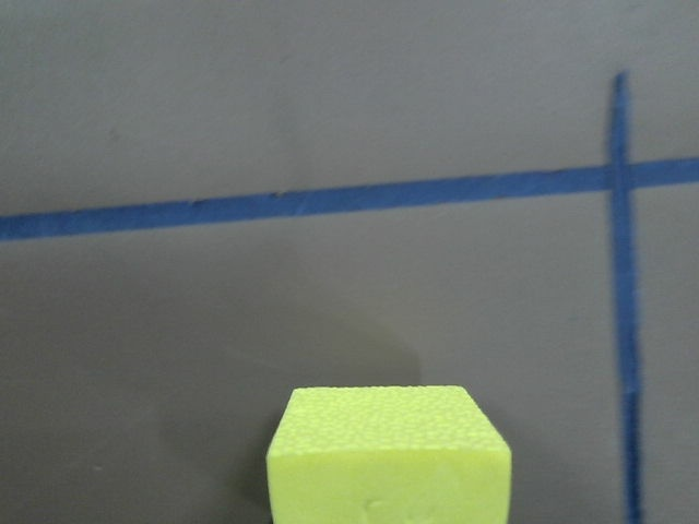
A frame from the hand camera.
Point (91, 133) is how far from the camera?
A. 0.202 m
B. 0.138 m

A. 0.202 m

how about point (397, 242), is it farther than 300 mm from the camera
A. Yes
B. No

B. No

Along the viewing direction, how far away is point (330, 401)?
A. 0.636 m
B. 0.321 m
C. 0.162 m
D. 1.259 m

C. 0.162 m

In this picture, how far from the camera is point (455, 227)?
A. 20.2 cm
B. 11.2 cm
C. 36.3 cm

A. 20.2 cm

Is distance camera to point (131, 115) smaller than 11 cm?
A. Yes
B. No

B. No

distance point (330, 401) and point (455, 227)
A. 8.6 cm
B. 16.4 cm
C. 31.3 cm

A. 8.6 cm

